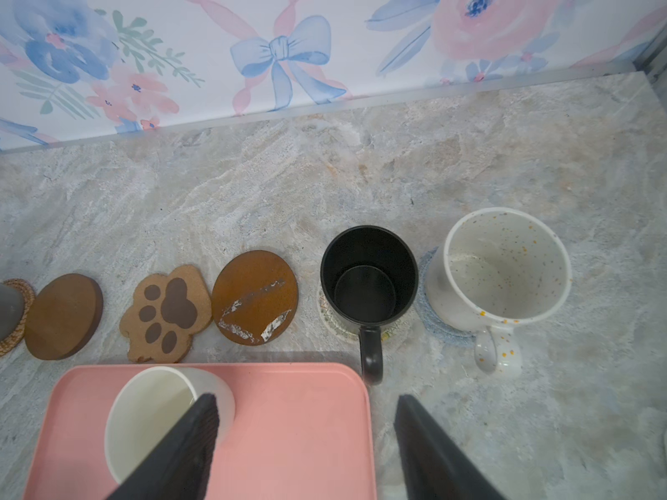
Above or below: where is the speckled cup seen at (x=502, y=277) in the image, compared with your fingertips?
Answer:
Above
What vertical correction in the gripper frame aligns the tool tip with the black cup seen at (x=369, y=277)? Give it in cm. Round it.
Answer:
Down by 9 centimeters
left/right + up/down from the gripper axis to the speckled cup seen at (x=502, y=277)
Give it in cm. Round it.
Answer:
Right by 20 centimeters, down by 7 centimeters
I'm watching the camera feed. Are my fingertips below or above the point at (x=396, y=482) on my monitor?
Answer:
Above
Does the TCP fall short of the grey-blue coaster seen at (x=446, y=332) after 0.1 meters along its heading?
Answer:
Yes
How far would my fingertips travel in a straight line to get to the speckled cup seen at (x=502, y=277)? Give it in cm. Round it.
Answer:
~29 centimeters
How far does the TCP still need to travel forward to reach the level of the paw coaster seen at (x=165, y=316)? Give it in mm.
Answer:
~231 millimeters
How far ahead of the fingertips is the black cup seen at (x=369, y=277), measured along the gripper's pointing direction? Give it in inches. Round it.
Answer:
~9 inches
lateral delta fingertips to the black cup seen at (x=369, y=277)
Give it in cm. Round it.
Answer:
Right by 7 centimeters
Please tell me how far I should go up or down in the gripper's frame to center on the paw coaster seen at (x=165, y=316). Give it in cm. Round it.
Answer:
Down by 15 centimeters
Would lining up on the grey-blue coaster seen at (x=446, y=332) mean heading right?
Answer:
Yes
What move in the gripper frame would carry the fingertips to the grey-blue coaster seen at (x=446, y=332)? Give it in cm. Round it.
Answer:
Right by 15 centimeters, down by 12 centimeters, forward by 17 centimeters
